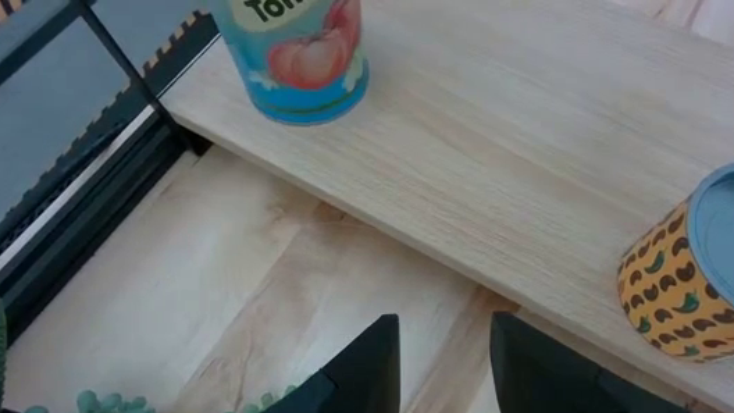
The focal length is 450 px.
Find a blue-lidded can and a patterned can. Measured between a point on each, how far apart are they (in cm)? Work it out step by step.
Blue-lidded can: pixel (292, 36), depth ≈ 18.7 cm
Patterned can: pixel (730, 273), depth ≈ 15.3 cm
Offset across the image ≈ 18.6 cm
Depth offset = 18.7 - 15.3 = 3.4 cm
Distance = sqrt(offset across the image^2 + depth offset^2) = sqrt(18.6^2 + 3.4^2) = 18.9 cm
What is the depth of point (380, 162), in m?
0.230
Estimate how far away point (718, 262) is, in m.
0.154
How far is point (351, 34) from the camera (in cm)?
20.4
